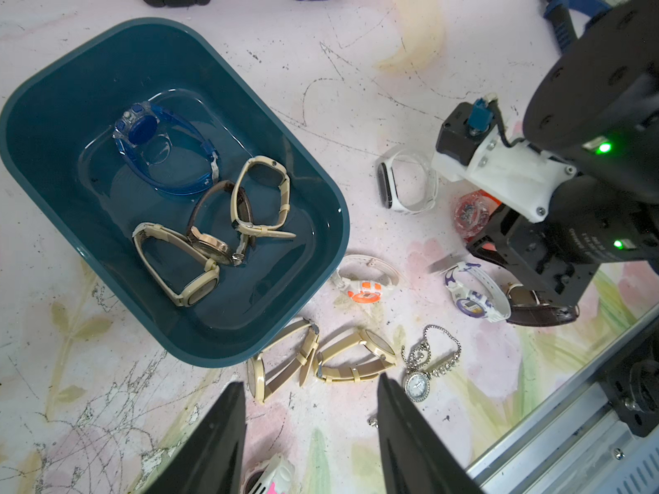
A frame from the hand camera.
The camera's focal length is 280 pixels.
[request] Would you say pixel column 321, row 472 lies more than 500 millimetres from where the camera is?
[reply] no
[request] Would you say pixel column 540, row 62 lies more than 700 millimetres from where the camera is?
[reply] no
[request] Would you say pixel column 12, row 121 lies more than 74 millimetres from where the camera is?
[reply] yes
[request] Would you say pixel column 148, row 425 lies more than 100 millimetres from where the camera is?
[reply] yes
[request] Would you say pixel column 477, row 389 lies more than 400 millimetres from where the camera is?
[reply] no
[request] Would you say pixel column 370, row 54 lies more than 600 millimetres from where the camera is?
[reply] no
